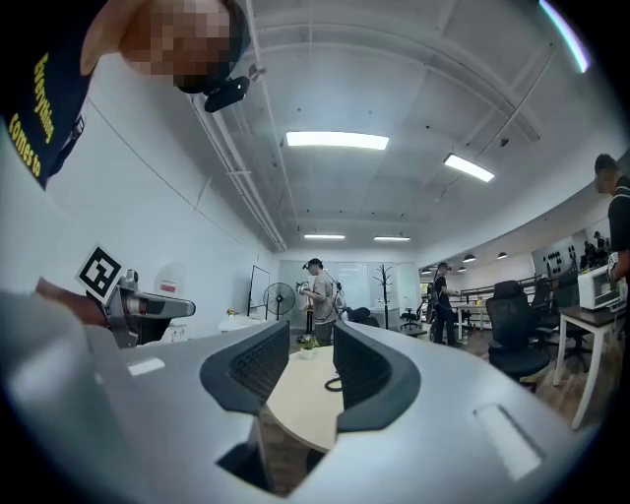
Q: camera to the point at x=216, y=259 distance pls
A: I'd say 2.205 meters.
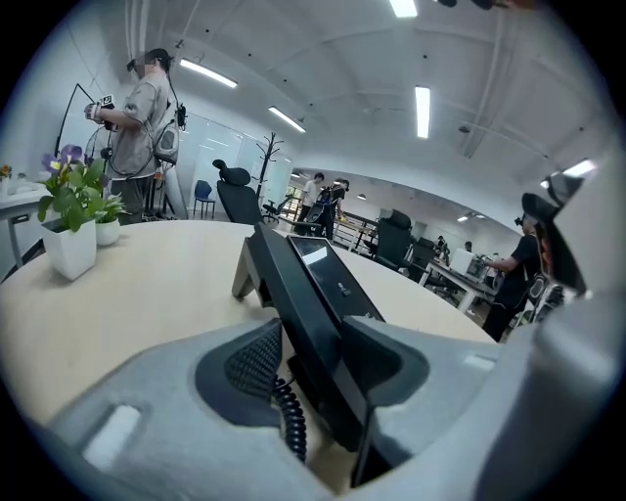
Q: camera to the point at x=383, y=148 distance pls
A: I'd say 3.424 meters.
